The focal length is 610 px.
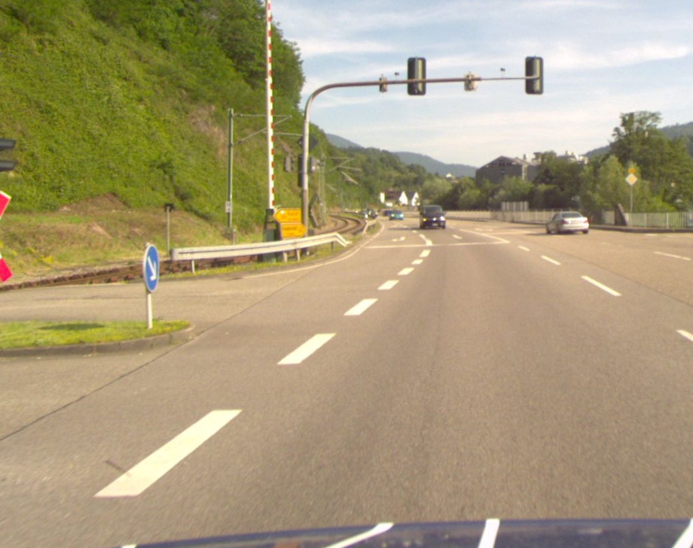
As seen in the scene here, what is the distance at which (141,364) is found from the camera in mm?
8122

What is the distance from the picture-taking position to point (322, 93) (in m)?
21.2

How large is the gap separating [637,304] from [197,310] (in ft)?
26.1

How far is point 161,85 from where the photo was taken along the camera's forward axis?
1872 inches

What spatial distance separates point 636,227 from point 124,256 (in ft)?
83.2

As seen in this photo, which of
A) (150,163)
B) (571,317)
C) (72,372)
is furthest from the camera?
(150,163)

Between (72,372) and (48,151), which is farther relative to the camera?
(48,151)

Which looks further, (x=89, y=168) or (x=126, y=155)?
(x=126, y=155)

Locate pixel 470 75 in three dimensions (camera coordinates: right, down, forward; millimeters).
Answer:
(4366, -6826, 20071)

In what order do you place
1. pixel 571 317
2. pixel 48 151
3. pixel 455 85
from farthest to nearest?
pixel 48 151 → pixel 455 85 → pixel 571 317

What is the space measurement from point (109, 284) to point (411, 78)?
1116 cm

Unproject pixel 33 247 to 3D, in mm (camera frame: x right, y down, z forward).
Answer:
(-10730, -1114, 25496)

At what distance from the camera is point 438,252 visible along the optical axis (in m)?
23.0

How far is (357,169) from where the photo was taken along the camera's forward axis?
6661cm

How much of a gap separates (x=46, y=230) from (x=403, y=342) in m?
22.4

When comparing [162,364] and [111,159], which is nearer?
[162,364]

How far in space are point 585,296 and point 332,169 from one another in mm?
57699

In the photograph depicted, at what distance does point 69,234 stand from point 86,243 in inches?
26.3

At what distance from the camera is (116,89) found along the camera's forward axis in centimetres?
4237

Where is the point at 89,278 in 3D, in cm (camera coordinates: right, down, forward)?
(-714, 3, 2050)

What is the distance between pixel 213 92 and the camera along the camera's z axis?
181 feet

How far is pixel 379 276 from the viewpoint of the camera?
16.3 meters

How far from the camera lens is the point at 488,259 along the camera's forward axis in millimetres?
19279
